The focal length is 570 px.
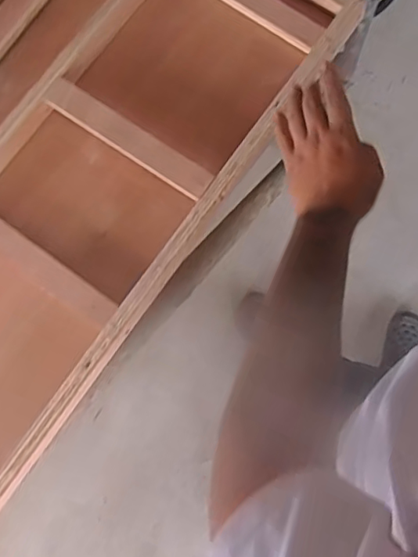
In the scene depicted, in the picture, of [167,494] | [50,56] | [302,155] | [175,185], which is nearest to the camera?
[302,155]

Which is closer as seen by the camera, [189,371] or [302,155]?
[302,155]

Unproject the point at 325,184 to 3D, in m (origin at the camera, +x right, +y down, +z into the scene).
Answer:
(0.114, -0.093, 0.540)

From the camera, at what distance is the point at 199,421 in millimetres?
1523

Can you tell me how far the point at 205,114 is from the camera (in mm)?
704

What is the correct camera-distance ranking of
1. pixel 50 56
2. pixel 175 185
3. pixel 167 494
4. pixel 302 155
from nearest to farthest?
pixel 302 155, pixel 175 185, pixel 50 56, pixel 167 494

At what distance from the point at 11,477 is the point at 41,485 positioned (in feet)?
3.211

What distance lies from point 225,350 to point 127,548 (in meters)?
0.526

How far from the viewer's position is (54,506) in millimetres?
1538

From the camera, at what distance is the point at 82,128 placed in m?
0.673

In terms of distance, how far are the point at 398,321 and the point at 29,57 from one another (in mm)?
1068

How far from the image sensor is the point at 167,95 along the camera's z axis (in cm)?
71.0

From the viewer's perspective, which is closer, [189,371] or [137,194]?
[137,194]

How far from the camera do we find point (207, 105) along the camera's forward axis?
2.311ft

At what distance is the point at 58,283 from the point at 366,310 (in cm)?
106.0

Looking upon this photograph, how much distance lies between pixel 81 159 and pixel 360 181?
332 millimetres

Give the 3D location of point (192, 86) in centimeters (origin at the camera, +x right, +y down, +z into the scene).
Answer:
(-2.0, -24.7, 70.7)

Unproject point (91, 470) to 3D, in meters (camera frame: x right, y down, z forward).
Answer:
(-0.282, 0.466, 1.537)

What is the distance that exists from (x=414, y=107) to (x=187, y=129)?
101.8 cm

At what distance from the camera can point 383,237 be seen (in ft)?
4.915

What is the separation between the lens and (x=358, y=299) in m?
1.508

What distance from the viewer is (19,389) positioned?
2.346ft

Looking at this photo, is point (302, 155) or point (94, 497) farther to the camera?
point (94, 497)
